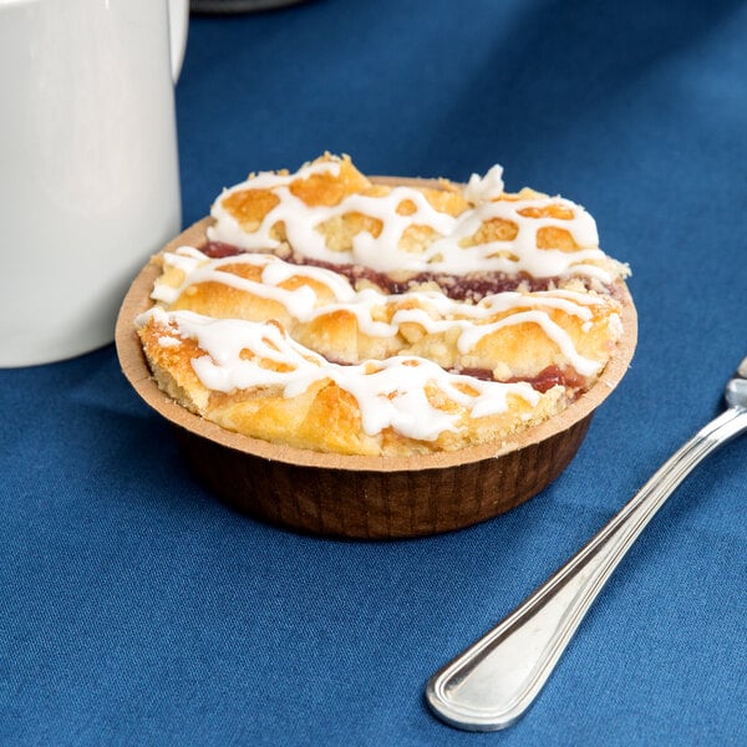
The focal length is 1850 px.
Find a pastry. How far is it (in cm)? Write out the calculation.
Location: (382, 311)
Endpoints: (136, 323), (618, 304)
Apparent size = √((618 - 136)² + (323 - 304)²) = 482 px
Physical size ≈ 11.7 cm
Distance = focal length × physical size / apparent size = 1850 × 11.7 / 482 = 44.9 cm
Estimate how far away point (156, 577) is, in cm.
41.8
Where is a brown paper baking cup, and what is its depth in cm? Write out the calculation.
Location: (366, 478)
Endpoints: (135, 389), (557, 474)
Apparent size = √((557 - 135)² + (474 - 389)²) = 430 px
Physical size ≈ 9.8 cm
Distance = focal length × physical size / apparent size = 1850 × 9.8 / 430 = 42.2 cm
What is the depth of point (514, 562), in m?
0.422
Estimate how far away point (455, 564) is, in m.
0.420
